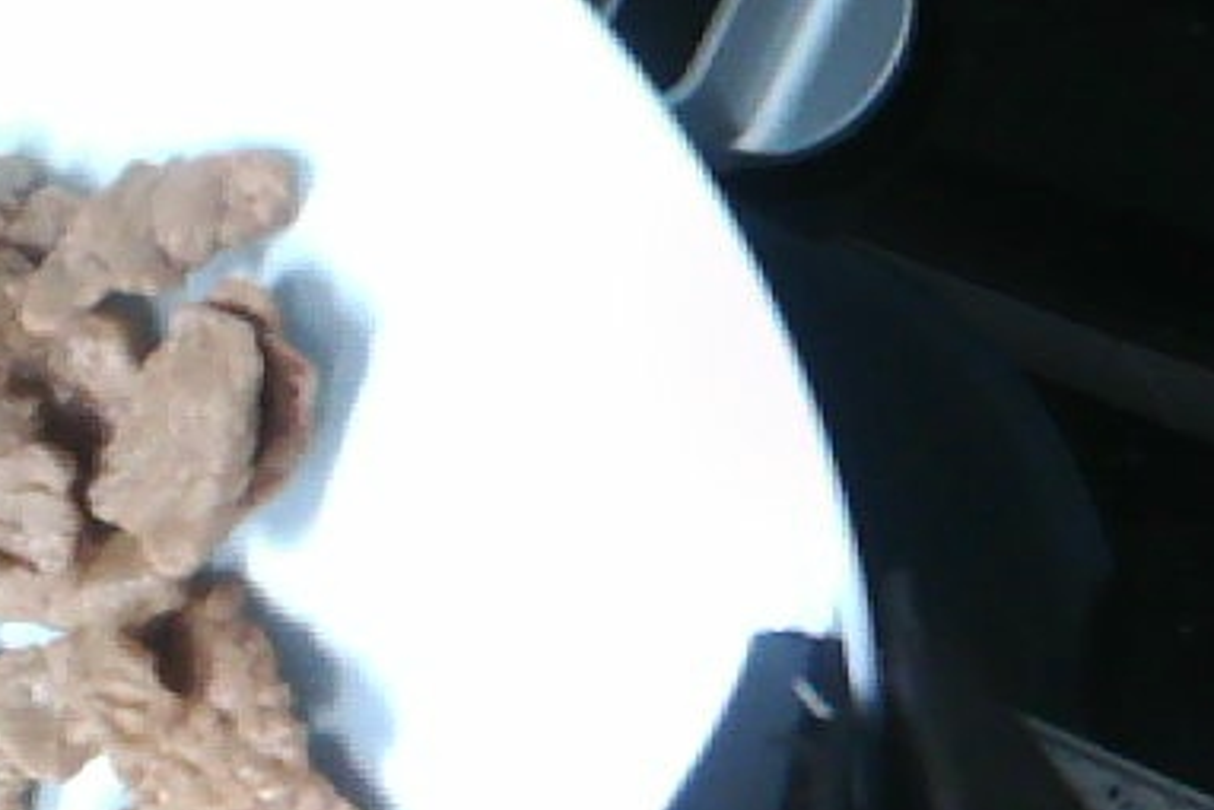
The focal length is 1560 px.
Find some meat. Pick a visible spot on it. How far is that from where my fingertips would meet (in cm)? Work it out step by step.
Where the fingertips would meet: pixel (872, 745), depth ≈ 11.7 cm
Meat: pixel (160, 223), depth ≈ 14.8 cm
Ahead = object depth - fingertip depth = 14.8 - 11.7 = 3.1 cm
Right of the fingertips ≈ -6.6 cm
Down from the fingertips ≈ -4.1 cm
Straight-line distance = √(ahead² + right² + down²) = √(3.1² + (-6.6)² + (-4.1)²) = 8.4 cm
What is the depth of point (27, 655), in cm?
15.4
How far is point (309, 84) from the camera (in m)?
0.142
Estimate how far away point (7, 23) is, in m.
0.154
